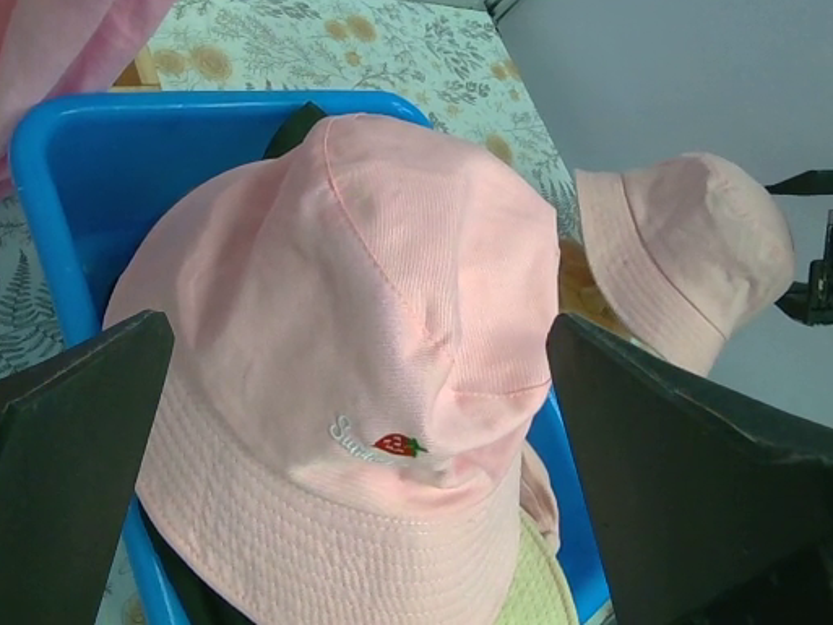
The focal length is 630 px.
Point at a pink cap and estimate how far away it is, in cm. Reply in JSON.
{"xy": [705, 255], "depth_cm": 49.3}
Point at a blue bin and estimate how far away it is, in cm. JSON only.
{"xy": [103, 163], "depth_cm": 39.0}
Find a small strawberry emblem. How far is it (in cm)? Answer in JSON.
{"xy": [398, 445], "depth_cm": 22.7}
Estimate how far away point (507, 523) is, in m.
0.321
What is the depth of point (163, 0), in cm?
32.9
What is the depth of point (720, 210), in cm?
48.3
